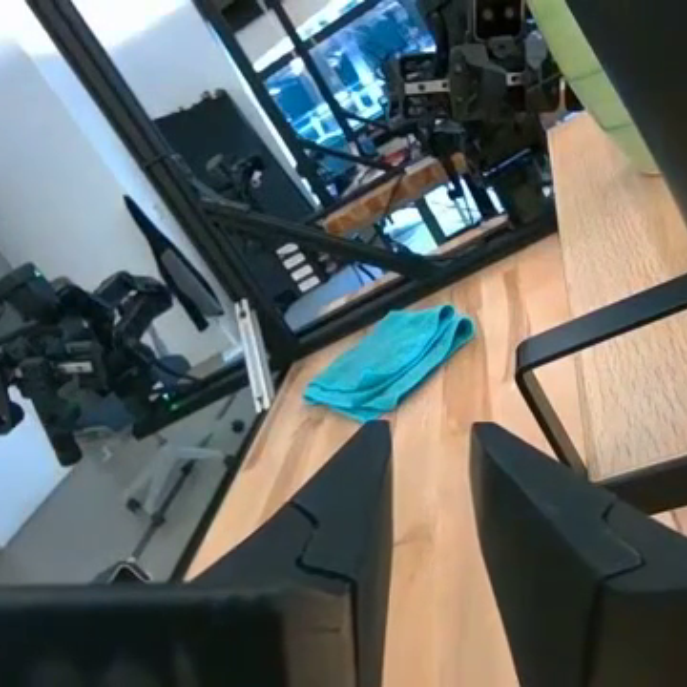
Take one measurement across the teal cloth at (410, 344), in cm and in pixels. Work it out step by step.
Actual span ≈ 15.7 cm
Edge pixels: (335, 410), (453, 307)
Span in the image = √((453 − 335)² + (410 − 307)²) = 157 px
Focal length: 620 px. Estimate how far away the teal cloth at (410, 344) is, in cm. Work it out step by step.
Distance from the camera = focal length × actual span / span in the image = 620 × 15.7 / 157 = 62.0 cm
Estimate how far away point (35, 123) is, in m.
3.860
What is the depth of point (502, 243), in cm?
73.9
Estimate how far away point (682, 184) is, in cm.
15.5
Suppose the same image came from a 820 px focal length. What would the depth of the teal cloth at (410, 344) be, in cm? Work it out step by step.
Distance from the camera = focal length × actual span / span in the image = 820 × 15.7 / 157 = 82.0 cm
